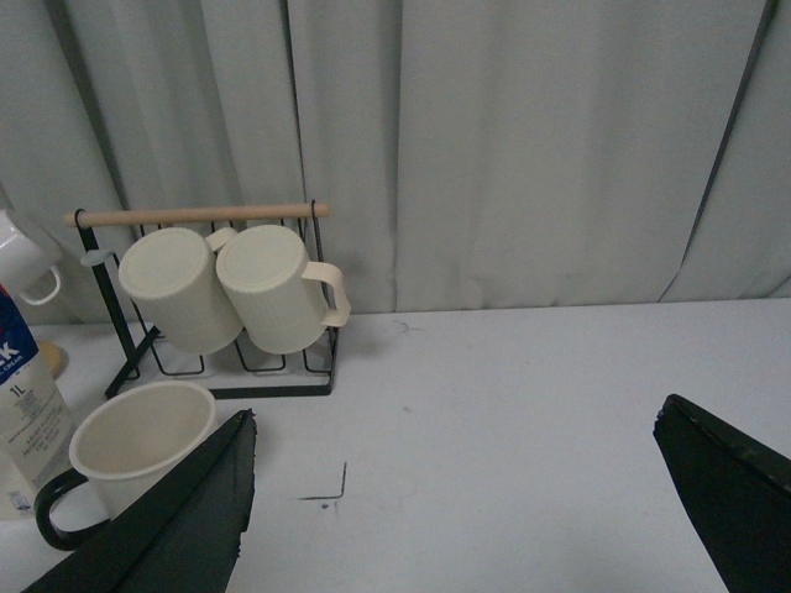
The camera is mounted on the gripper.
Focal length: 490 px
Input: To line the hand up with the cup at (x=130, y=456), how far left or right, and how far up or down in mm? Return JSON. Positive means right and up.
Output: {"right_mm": -213, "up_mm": -221}
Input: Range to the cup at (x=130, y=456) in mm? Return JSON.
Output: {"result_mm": 375}
